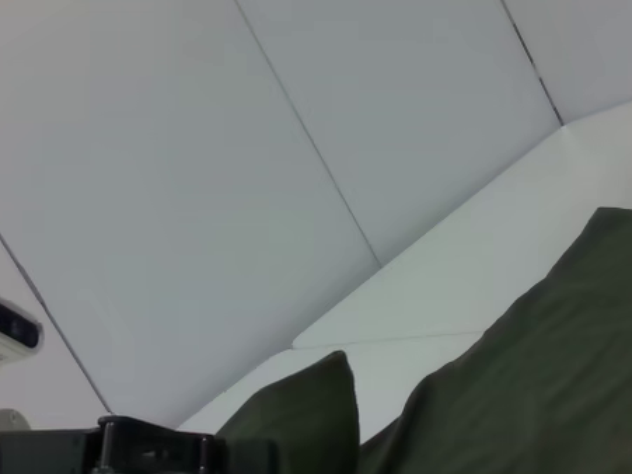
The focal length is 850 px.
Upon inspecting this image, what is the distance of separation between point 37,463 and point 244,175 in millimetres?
623

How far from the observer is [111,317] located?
892 millimetres

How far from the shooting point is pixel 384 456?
538mm

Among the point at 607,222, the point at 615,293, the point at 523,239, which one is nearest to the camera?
the point at 615,293

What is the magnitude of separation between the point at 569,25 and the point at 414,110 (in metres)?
0.24

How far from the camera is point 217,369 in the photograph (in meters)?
0.94

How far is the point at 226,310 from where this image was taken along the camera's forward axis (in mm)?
960

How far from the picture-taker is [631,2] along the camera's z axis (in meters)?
1.08

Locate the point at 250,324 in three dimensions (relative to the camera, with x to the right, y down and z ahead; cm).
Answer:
(-7.6, 10.1, 97.1)

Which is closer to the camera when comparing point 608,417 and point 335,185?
point 608,417

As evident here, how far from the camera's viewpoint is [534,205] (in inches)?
37.35

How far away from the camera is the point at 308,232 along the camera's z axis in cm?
103.2

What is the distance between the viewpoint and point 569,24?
1152 mm

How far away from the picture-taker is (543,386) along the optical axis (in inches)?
21.26

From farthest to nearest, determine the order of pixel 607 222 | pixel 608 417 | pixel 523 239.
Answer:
pixel 523 239
pixel 607 222
pixel 608 417

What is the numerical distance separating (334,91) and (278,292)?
273 millimetres

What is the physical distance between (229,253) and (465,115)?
405 millimetres

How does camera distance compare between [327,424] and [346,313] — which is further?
[346,313]

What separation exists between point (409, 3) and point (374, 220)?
12.07 inches

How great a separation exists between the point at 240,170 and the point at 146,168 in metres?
0.12

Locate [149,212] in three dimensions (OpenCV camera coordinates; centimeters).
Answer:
(-18.5, -2.7, 93.6)

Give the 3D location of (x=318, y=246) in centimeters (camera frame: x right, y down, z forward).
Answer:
(0.3, 1.1, 103.5)

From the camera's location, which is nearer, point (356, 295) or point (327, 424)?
point (327, 424)
